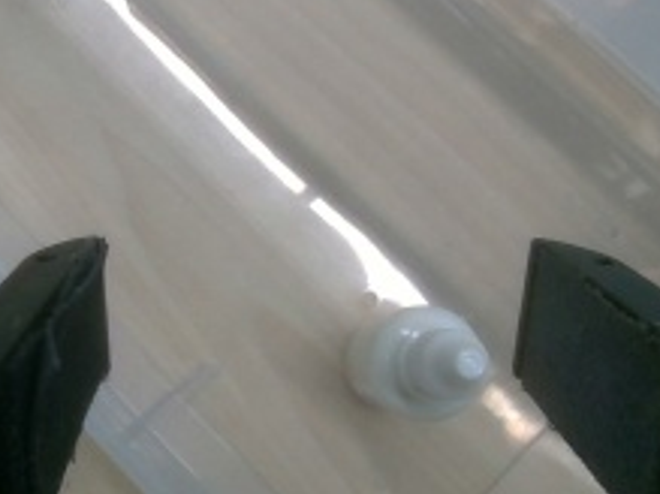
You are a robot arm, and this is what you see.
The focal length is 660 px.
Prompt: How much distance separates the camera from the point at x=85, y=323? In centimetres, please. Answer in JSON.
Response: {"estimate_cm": 8.5}

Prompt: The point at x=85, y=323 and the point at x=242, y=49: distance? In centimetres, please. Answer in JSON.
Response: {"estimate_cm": 17.5}

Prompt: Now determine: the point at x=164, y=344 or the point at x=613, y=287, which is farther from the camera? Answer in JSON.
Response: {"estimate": "point at x=164, y=344"}

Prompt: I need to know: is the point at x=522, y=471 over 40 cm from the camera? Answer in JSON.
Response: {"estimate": false}

